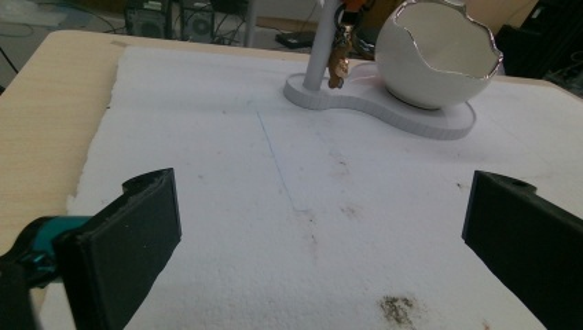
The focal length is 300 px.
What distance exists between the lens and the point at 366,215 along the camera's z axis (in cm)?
22.4

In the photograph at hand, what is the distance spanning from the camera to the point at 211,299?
0.16 metres

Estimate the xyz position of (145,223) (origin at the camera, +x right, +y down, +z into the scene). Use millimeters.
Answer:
(-35, 14, 72)

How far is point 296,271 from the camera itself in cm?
17.8

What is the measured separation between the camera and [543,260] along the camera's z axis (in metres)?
0.07

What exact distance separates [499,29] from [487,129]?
3.26 metres

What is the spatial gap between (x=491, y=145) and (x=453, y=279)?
229 millimetres

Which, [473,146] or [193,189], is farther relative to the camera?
[473,146]

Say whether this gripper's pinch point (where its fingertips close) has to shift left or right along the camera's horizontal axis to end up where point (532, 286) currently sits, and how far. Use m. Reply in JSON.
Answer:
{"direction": "right", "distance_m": 0.046}

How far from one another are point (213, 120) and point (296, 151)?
0.08 m

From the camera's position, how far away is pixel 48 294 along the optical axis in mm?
134

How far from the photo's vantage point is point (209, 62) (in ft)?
1.17

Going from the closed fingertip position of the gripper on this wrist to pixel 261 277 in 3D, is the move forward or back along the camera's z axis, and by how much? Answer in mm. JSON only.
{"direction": "forward", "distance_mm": 57}

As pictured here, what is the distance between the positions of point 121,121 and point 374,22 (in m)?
2.37

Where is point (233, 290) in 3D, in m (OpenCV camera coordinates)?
(-0.032, 0.068, 0.162)

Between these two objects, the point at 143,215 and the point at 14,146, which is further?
the point at 14,146

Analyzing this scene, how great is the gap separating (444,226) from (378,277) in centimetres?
8.4

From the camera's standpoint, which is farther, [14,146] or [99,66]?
[99,66]

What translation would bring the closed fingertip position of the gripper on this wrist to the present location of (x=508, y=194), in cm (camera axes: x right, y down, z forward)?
(4.6, 0.0, -3.7)

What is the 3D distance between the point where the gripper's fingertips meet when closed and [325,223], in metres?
0.10

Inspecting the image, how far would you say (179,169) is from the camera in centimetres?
21.9

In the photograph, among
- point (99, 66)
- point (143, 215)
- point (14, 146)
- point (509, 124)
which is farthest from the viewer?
point (509, 124)

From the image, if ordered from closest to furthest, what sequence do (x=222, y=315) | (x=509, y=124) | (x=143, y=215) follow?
(x=143, y=215)
(x=222, y=315)
(x=509, y=124)

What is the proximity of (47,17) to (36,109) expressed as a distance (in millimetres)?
2150

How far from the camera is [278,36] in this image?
2.31 m

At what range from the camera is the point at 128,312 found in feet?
0.21

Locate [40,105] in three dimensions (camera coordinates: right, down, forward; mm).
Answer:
(-226, -54, 266)
